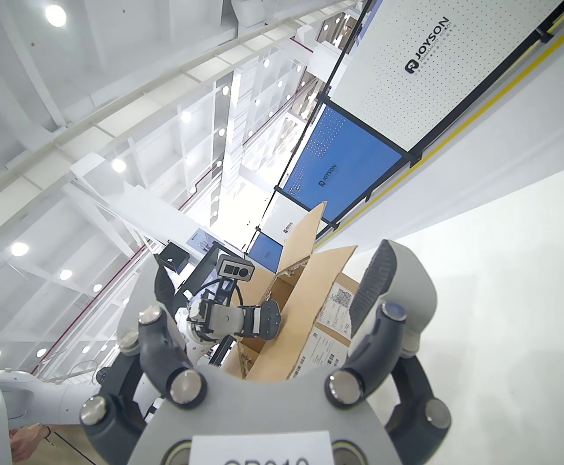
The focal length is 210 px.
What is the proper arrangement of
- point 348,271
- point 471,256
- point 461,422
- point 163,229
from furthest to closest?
1. point 163,229
2. point 348,271
3. point 471,256
4. point 461,422

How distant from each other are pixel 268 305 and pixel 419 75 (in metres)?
2.22

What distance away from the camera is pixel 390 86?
174.6 cm

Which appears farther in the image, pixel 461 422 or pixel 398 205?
pixel 398 205

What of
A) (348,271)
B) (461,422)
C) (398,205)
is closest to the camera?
(461,422)

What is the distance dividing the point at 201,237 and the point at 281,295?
3754 millimetres

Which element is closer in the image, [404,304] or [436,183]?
[404,304]

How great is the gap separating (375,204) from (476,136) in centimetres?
124.9

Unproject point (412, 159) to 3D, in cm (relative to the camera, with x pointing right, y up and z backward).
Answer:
(144.4, 75.9, -212.3)

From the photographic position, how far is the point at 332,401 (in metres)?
0.06

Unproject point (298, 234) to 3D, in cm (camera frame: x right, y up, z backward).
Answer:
(6.5, -0.7, -55.3)

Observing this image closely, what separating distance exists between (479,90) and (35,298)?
23.360ft

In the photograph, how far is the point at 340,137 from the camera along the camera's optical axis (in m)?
2.33

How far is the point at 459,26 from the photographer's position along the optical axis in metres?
1.23

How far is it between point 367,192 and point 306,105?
18.051 ft

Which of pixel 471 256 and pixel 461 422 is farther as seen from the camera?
pixel 471 256

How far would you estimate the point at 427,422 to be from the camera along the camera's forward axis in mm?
61

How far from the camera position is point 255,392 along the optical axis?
0.06m

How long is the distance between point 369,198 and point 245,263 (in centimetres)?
281.5

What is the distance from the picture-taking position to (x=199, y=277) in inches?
46.92

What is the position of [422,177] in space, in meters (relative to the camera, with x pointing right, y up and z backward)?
(1.314, 0.480, -1.794)

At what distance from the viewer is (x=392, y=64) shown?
63.76 inches

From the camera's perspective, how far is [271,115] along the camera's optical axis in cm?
665.3
